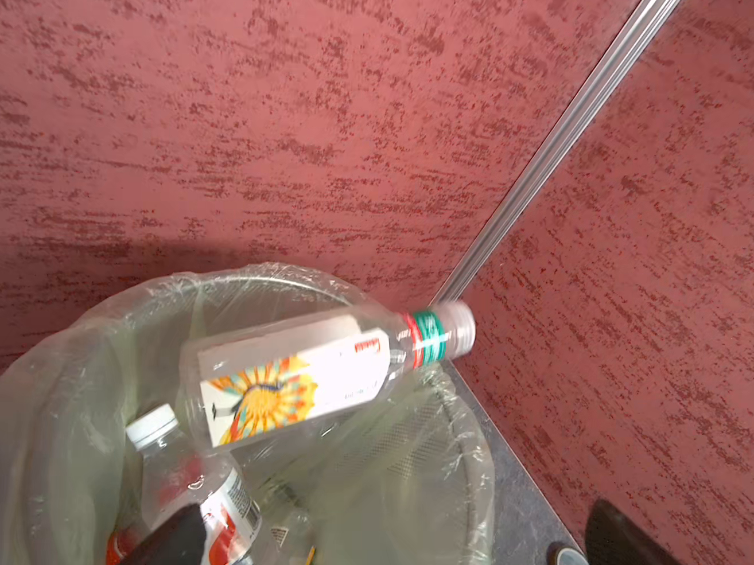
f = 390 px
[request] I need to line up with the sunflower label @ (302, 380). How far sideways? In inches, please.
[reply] Left: 2.1 inches.
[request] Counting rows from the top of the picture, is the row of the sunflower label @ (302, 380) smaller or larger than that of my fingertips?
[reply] Smaller.
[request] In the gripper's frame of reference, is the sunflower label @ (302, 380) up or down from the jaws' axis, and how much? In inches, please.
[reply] Down: 2.2 inches.
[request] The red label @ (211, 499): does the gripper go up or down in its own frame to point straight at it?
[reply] Down.
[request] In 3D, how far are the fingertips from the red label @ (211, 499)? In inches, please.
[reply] 9.8 inches.
